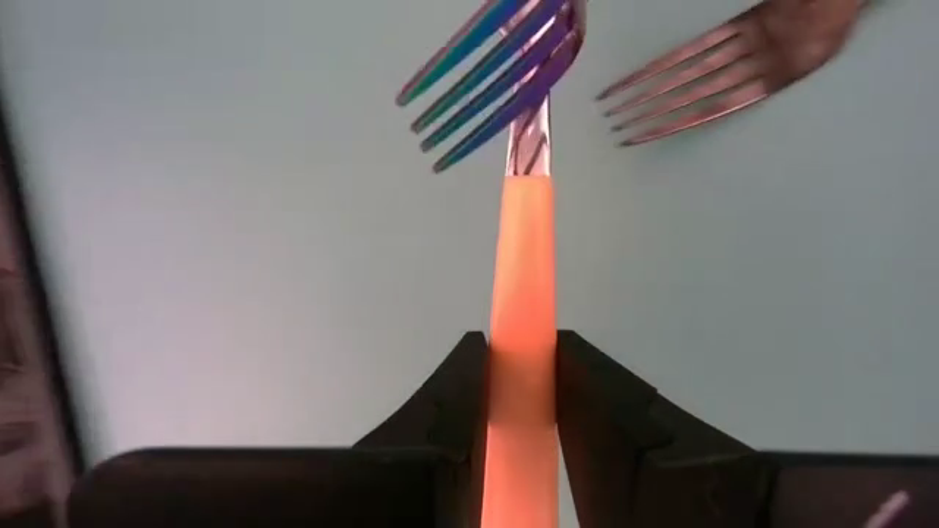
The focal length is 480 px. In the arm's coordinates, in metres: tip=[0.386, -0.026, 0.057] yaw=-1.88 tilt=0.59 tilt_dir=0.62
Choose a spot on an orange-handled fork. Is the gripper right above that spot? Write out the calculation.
Orange-handled fork: at (521, 294)
Going straight down, the gripper lands at: (593, 321)
Gap right in the picture: about 0.006 m (measured parallel to the ground, though from here the point appears left of the landing spot)
Gap up in the picture: about 0.014 m
Picture right, in the arm's axes = (cos(yaw), sin(yaw)) = (cos(-1.88), sin(-1.88)) = (-0.304, -0.953)
Picture up, in the arm's axes = (-sin(yaw), cos(yaw)) = (0.953, -0.304)
Move = gap right * picture right + gap up * picture up = 0.006 * (-0.304, -0.953) + 0.014 * (0.953, -0.304) = (0.012, -0.010) m
Target = tip + move = (0.386, -0.026) + (0.012, -0.010) = (0.398, -0.036) m
Length of the move = sqrt(0.012^2 + (-0.010)^2) = 0.016 m
Lined up (within 0.02 m)? 0.016 < 0.02, so yes
